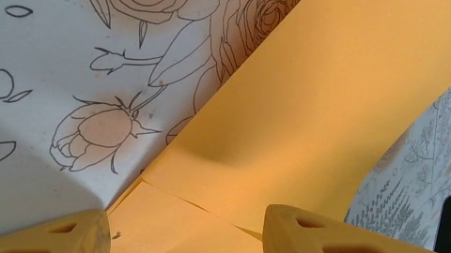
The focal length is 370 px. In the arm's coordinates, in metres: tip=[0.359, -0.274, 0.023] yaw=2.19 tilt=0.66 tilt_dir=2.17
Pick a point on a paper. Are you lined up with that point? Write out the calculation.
Paper: pixel (332, 78)
Where the gripper would land, going straight down: (164, 204)
Error right in the picture ≈ 0.061 m
Error up in the picture ≈ 0.023 m
Picture right, in the arm's axes = (cos(yaw), sin(yaw)) = (cos(2.19), sin(2.19)) = (-0.580, 0.814)
Picture up, in the arm's axes = (-sin(yaw), cos(yaw)) = (-0.814, -0.580)
Move = error right · picture right + error up · picture up = 0.061 · (-0.580, 0.814) + 0.023 · (-0.814, -0.580) = (-0.054, 0.036) m
New position = tip + move = (0.359, -0.274) + (-0.054, 0.036) = (0.305, -0.238) m
Length of the move = √((-0.054)² + 0.036²) = 0.065 m
Lined up (within 0.02 m)? 0.065 ≥ 0.02, so no
